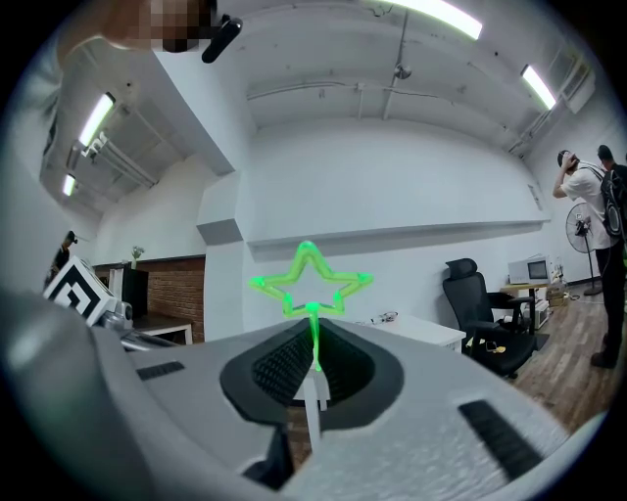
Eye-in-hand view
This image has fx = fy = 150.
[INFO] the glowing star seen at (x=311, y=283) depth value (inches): 49.1
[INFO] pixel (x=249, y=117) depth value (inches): 59.5
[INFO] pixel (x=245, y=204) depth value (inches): 50.2
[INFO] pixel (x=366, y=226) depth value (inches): 45.9
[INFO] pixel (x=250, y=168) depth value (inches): 57.9
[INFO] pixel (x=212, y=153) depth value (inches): 42.3
